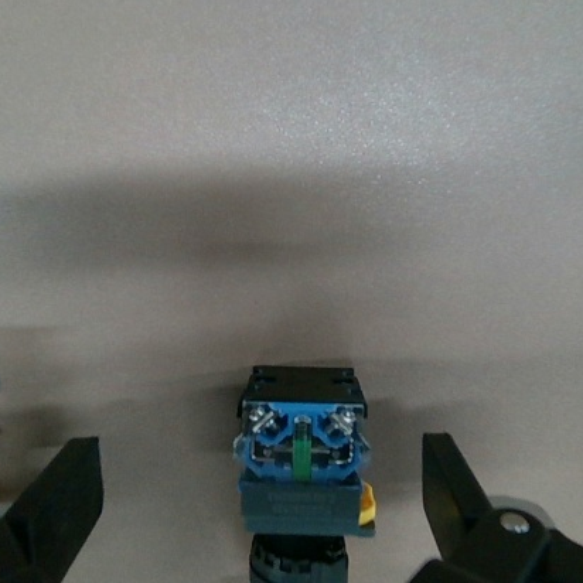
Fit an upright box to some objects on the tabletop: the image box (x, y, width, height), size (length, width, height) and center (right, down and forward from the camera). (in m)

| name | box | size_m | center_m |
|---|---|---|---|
| blue relay module | [233, 366, 142, 169] | [0.039, 0.037, 0.027] | [0.004, 0.044, 0.165] |

